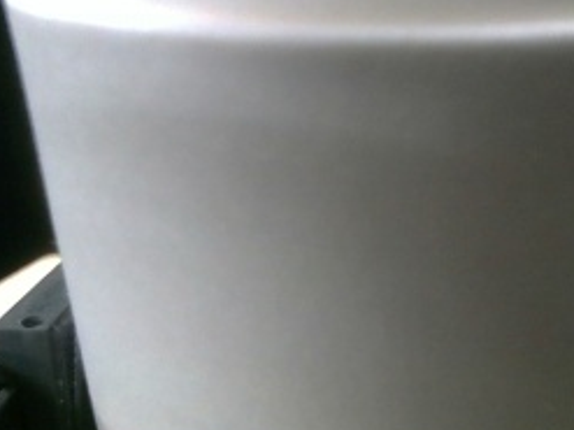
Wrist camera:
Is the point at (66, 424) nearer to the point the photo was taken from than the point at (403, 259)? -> No.
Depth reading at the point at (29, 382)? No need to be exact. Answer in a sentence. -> The point at (29, 382) lies at roughly 69mm from the camera.
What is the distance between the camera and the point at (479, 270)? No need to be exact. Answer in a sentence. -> The camera depth at the point at (479, 270) is 42mm.
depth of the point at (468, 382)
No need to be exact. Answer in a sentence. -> The estimated depth of the point at (468, 382) from the camera is 47mm.
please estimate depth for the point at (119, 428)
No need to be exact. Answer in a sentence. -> Measured from the camera, the point at (119, 428) is 63mm away.
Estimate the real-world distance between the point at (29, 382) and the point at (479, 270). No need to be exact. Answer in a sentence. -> The distance of the point at (29, 382) from the point at (479, 270) is about 61mm.
